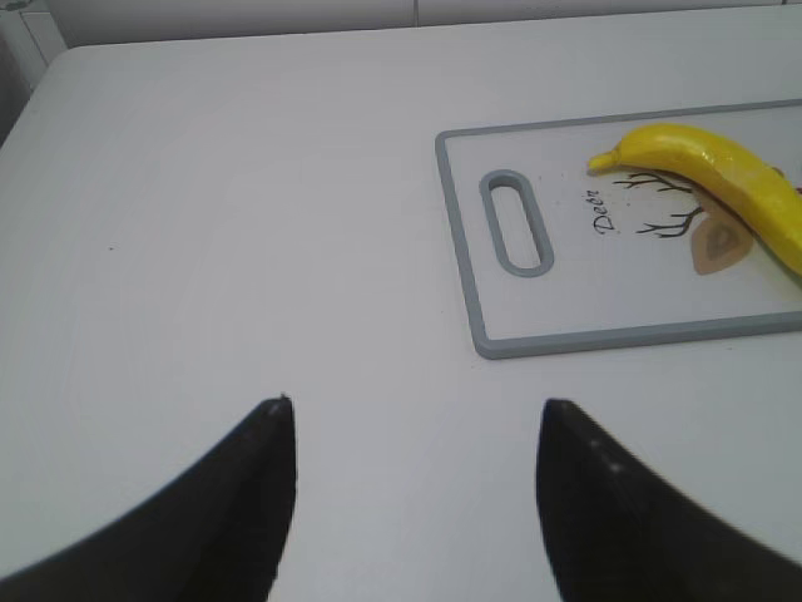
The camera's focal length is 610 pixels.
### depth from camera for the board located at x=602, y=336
~389 millimeters

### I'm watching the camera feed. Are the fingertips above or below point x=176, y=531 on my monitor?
Above

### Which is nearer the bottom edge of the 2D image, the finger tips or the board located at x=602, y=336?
The finger tips

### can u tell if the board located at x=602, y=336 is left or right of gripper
Right

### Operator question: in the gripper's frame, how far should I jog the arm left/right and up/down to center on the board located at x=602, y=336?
121 millimeters right / 95 millimeters down

